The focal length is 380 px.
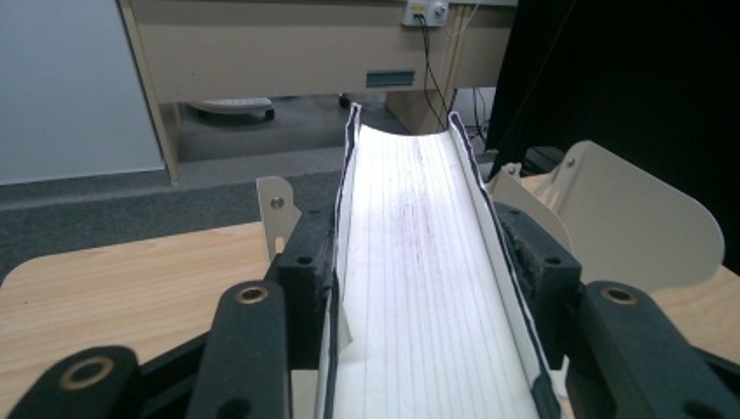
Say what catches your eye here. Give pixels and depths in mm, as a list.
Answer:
- rack end plate [637,227]: 320 mm
- lined page block [419,288]: 85 mm

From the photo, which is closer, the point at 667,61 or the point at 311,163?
the point at 667,61

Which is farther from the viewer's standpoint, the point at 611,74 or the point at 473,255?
the point at 611,74

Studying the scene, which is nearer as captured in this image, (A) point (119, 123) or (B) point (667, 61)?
(B) point (667, 61)

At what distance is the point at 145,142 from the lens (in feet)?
4.496

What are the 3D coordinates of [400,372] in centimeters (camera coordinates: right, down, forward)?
(0.6, 3.1, 7.1)

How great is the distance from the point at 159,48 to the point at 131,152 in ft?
1.310

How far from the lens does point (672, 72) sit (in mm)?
1095

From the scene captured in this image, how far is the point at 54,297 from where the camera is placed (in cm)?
35.8

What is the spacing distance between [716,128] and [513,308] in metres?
1.315

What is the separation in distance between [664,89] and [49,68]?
6.091 feet

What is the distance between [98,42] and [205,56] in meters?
0.299

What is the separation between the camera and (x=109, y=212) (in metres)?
1.308

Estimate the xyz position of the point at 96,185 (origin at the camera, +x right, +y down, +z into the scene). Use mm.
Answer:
(-1006, -88, 1382)

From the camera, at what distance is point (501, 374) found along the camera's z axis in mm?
70

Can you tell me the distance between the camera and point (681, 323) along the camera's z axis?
1.349 feet

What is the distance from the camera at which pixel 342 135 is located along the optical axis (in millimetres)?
1886

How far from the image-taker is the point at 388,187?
12.1cm
